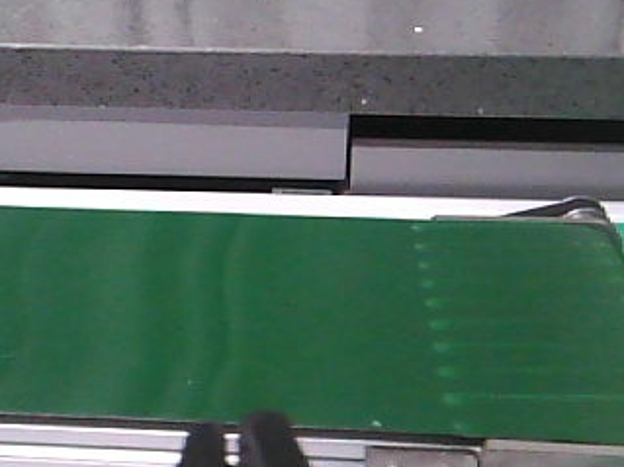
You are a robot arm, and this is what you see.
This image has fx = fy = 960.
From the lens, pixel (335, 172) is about 24.2 inches away.
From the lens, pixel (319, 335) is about 13.5 inches away.
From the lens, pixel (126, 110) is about 23.3 inches away.
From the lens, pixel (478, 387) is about 12.6 inches away.
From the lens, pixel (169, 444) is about 11.7 inches away.
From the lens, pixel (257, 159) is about 24.0 inches away.
